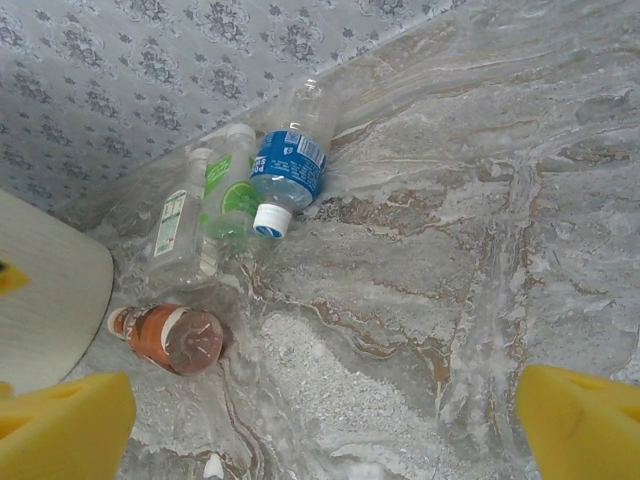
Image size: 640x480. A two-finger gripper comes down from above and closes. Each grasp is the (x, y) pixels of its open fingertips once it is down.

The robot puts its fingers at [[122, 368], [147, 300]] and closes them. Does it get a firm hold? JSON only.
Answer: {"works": false, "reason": "slips"}

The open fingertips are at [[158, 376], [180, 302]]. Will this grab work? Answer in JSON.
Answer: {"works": true}

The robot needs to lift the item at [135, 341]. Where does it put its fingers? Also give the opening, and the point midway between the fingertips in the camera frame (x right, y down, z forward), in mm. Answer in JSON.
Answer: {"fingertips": [[154, 377], [179, 300]], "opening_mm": 70, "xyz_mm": [-140, 89, 356]}

